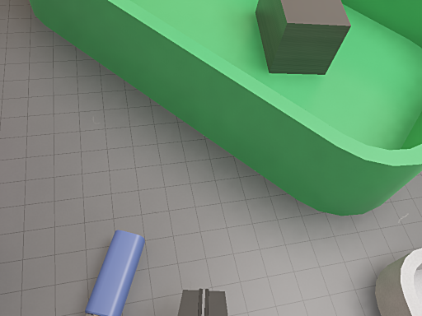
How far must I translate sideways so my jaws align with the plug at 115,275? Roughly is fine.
4 centimetres left
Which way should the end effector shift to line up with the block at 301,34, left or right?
Right
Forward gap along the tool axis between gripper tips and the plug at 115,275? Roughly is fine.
Approximately 2 centimetres
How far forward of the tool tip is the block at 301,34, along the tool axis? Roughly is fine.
Approximately 12 centimetres
